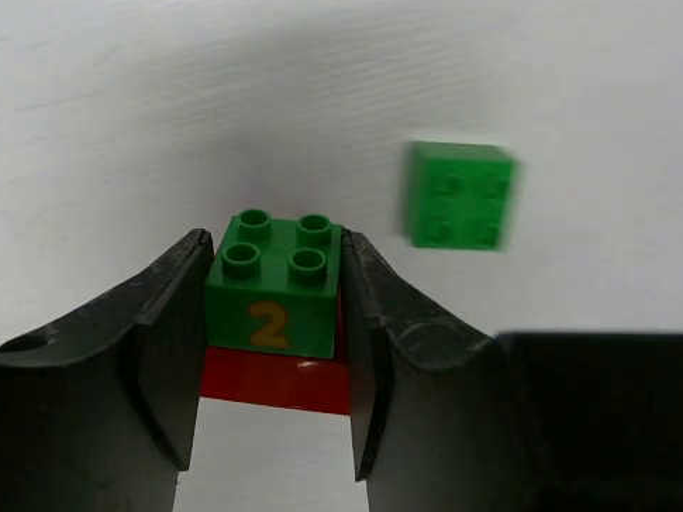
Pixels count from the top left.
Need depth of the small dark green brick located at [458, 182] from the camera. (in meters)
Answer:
0.175
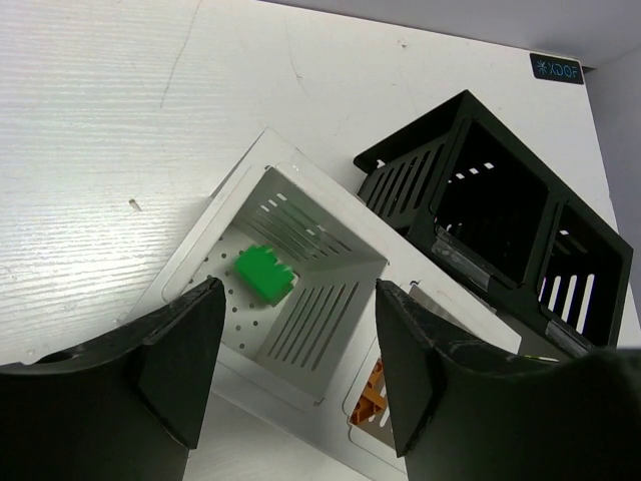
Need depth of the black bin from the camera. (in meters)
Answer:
0.306
